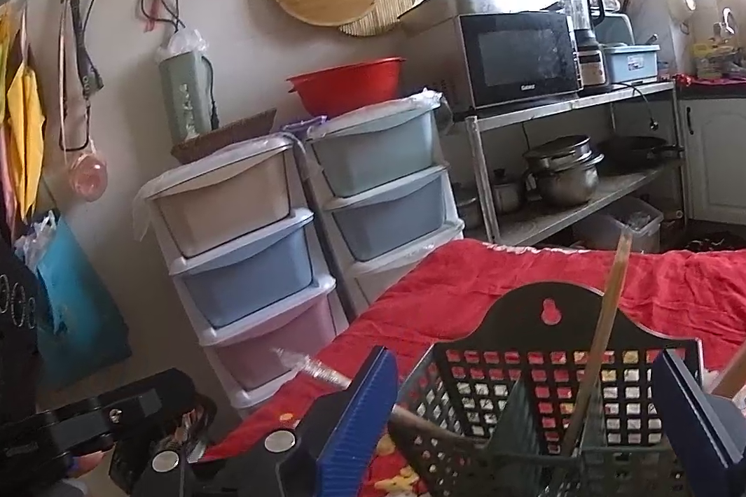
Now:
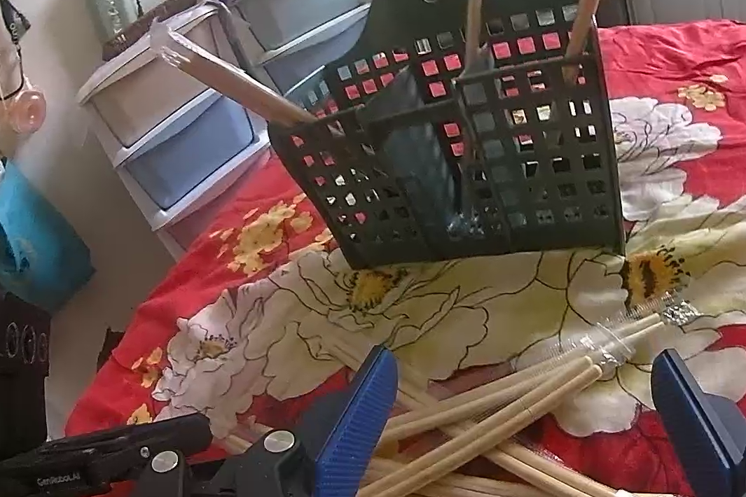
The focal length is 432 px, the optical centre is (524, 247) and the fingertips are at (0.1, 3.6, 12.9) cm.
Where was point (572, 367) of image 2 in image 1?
out of view
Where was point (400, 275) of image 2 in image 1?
out of view
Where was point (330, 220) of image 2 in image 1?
[430, 486]
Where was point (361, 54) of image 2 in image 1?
[473, 346]
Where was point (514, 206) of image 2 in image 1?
out of view
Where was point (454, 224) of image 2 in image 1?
out of view
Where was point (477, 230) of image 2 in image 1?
out of view
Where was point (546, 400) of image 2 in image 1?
out of view
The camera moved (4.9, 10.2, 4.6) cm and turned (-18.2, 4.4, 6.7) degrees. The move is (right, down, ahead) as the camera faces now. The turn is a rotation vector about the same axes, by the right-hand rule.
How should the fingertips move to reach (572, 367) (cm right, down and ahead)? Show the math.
Same point in image 1: out of view, so can't triangulate
Estimated depth ≈ 16.4 cm
Right of the camera ≈ 1.9 cm
Down from the camera ≈ 4.7 cm
Offset = (right, down, depth) - fingertips = (1.9, 4.7, 16.4) - (0.1, 3.6, 12.9) = (1.8, 1.1, 3.5) cm
Between the fingers? no
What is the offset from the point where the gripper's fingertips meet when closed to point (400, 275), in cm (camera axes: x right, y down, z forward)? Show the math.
Same point in image 1: out of view, so can't triangulate
Estimated depth ≈ 23.6 cm
Right of the camera ≈ -7.0 cm
Down from the camera ≈ 1.6 cm
Offset = (right, down, depth) - fingertips = (-7.0, 1.6, 23.6) - (0.1, 3.6, 12.9) = (-7.1, -2.0, 10.7) cm
Between the fingers? no
